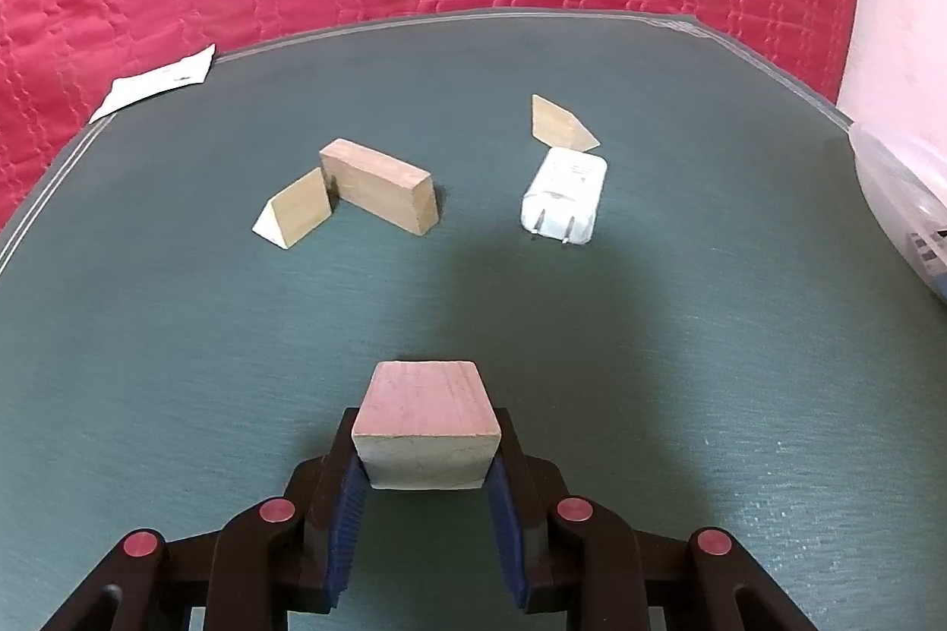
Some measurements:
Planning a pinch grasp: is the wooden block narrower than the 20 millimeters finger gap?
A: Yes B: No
B
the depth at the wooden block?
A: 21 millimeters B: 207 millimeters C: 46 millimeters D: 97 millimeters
D
